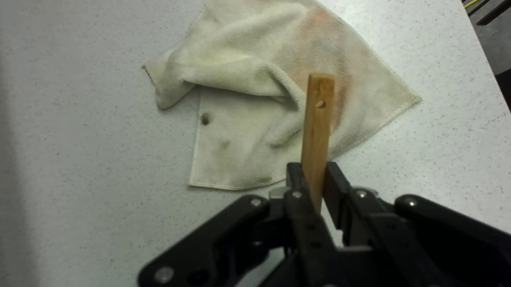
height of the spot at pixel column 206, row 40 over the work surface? 3.3 centimetres
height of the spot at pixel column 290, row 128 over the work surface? 2.6 centimetres
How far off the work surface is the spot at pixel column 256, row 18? 1.6 centimetres
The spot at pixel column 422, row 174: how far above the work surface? 0.0 centimetres
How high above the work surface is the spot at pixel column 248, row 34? 1.7 centimetres
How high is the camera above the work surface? 34.1 centimetres
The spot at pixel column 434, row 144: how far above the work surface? 0.0 centimetres
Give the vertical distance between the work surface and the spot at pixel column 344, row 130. 2.1 centimetres
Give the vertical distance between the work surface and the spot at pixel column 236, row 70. 4.1 centimetres
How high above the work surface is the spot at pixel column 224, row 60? 2.6 centimetres
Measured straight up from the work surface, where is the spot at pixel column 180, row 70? 5.2 centimetres
